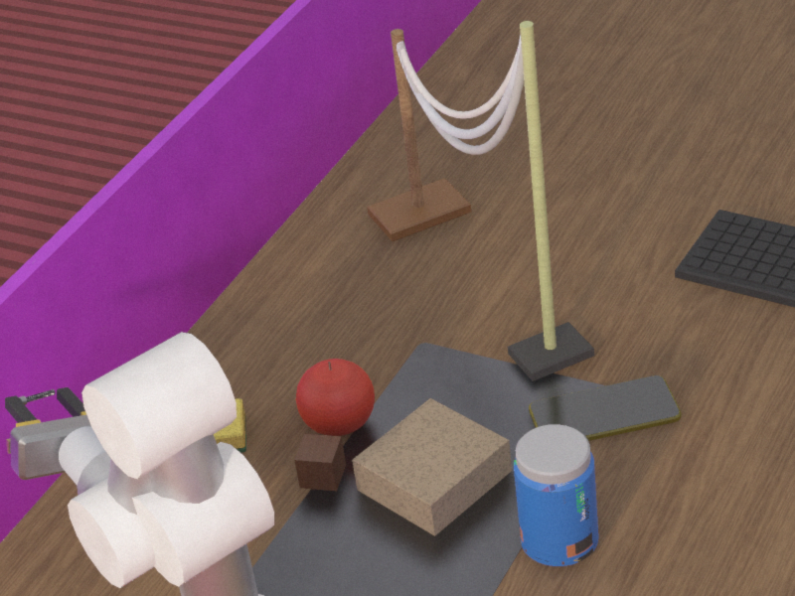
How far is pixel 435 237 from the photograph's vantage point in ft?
7.21

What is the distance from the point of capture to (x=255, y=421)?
1.97m

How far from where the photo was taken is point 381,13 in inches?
106.06

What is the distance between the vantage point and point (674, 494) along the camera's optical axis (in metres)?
1.81

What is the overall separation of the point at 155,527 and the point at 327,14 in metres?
1.18

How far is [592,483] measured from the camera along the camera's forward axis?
1.70 m

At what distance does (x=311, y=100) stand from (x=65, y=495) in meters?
0.85

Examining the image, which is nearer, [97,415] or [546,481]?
[97,415]

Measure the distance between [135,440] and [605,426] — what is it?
596 mm

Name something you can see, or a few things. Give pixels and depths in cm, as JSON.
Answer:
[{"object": "box", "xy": [432, 466], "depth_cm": 181.3}, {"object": "phone", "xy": [610, 408], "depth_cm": 190.4}]

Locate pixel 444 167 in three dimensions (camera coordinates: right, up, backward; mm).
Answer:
(61, 168, -2316)

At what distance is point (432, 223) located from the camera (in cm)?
220.9

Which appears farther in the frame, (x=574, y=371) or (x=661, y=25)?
(x=661, y=25)

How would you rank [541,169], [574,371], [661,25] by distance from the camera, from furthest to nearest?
[661,25] > [574,371] > [541,169]

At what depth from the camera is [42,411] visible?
83.74 inches

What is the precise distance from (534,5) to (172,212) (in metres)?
0.67

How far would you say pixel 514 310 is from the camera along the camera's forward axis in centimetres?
206.8

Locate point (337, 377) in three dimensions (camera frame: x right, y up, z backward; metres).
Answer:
(-0.063, -0.084, -1.888)
